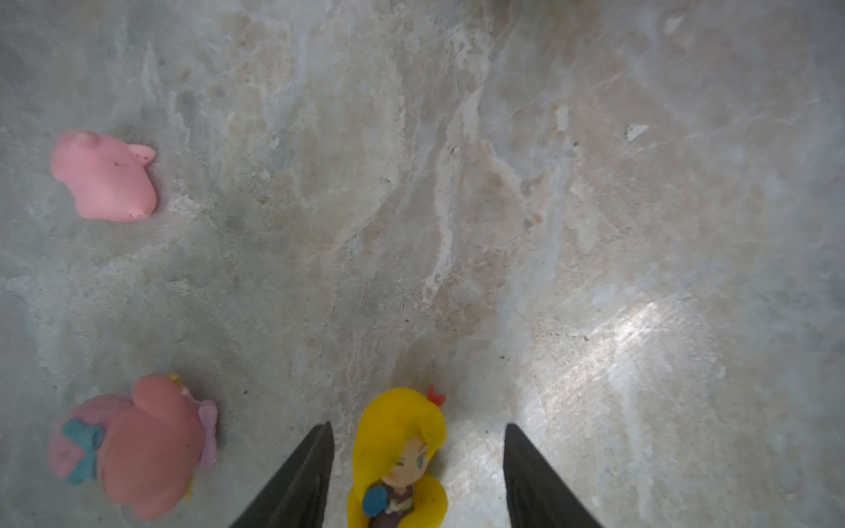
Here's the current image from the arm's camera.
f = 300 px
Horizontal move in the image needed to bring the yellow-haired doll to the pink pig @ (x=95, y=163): left.
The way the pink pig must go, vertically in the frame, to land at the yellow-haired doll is down.
